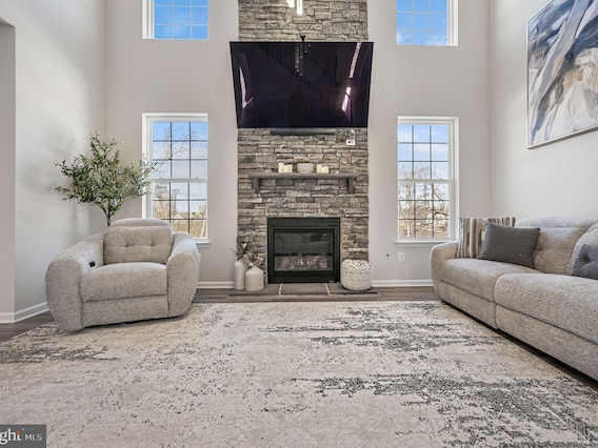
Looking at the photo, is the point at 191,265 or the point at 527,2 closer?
the point at 191,265

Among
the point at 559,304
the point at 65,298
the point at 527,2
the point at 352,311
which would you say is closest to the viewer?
the point at 559,304

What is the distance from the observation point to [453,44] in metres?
4.46

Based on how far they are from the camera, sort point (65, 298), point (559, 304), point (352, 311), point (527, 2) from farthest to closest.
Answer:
point (527, 2), point (352, 311), point (65, 298), point (559, 304)

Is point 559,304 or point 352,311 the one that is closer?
point 559,304

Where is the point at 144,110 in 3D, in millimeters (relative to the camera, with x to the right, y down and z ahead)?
(-2050, -1509, 4372)

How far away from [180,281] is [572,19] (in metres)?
4.31

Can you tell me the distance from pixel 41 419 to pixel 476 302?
9.49ft

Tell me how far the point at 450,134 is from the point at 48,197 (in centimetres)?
493

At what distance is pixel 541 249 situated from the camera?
2.75 meters

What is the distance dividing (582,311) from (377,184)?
2939mm

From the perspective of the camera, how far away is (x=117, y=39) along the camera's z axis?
14.3 ft

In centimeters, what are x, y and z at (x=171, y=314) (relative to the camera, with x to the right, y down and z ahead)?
(-110, 79, 283)

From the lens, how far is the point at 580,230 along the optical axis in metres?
2.55

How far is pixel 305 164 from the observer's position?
4210mm

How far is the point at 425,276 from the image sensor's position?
4.34m

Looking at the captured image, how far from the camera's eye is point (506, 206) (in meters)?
4.07

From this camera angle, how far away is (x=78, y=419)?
4.73 ft

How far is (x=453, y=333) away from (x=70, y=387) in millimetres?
2470

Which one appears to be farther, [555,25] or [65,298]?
[555,25]

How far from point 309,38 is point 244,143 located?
1663 mm

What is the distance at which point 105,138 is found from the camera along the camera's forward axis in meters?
4.37

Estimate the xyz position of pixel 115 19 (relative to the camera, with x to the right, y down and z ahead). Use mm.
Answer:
(-2427, -2713, 4359)
